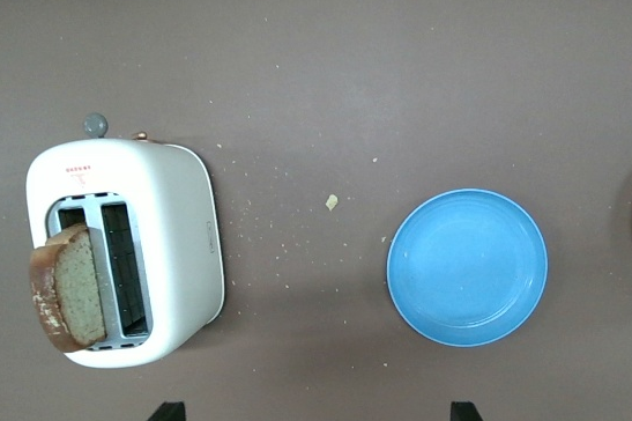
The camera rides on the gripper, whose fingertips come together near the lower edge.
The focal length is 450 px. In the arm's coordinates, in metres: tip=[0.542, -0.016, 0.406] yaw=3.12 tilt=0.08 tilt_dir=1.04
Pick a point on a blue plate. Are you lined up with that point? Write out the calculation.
Blue plate: at (468, 253)
Where the gripper would land: (352, 239)
Gap right in the picture ≈ 0.146 m
Gap up in the picture ≈ -0.020 m
Picture right, in the arm's axes = (cos(yaw), sin(yaw)) = (cos(3.12), sin(3.12)) = (-1.000, 0.022)
Picture up, in the arm's axes = (-sin(yaw), cos(yaw)) = (-0.022, -1.000)
Move = gap right · picture right + gap up · picture up = 0.146 · (-1.000, 0.022) + (-0.020) · (-0.022, -1.000) = (-0.146, 0.023) m
Goal = tip + move = (0.542, -0.016) + (-0.146, 0.023) = (0.396, 0.007) m
Distance to move = √((-0.146)² + 0.023²) = 0.148 m
Lined up (within 0.02 m)? 0.148 ≥ 0.02, so no
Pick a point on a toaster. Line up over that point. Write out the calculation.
Toaster: at (140, 193)
Where the gripper would land: (352, 239)
Gap right in the picture ≈ -0.190 m
Gap up in the picture ≈ 0.071 m
Picture right, in the arm's axes = (cos(yaw), sin(yaw)) = (cos(3.12), sin(3.12)) = (-1.000, 0.022)
Picture up, in the arm's axes = (-sin(yaw), cos(yaw)) = (-0.022, -1.000)
Move = gap right · picture right + gap up · picture up = -0.190 · (-1.000, 0.022) + 0.071 · (-0.022, -1.000) = (0.188, -0.075) m
Goal = tip + move = (0.542, -0.016) + (0.188, -0.075) = (0.730, -0.091) m
Distance to move = √(0.188² + (-0.075)²) = 0.202 m
Lined up already (within 0.02 m)? 0.202 ≥ 0.02, so no
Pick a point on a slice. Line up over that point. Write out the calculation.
Slice: at (62, 266)
Where the gripper would land: (352, 239)
Gap right in the picture ≈ -0.238 m
Gap up in the picture ≈ 0.013 m (measured parallel to the ground, though from here the point appears below the landing spot)
Picture right, in the arm's axes = (cos(yaw), sin(yaw)) = (cos(3.12), sin(3.12)) = (-1.000, 0.022)
Picture up, in the arm's axes = (-sin(yaw), cos(yaw)) = (-0.022, -1.000)
Move = gap right · picture right + gap up · picture up = -0.238 · (-1.000, 0.022) + 0.013 · (-0.022, -1.000) = (0.238, -0.018) m
Goal = tip + move = (0.542, -0.016) + (0.238, -0.018) = (0.780, -0.034) m
Distance to move = √(0.238² + (-0.018)²) = 0.239 m
Lined up already (within 0.02 m)? 0.239 ≥ 0.02, so no
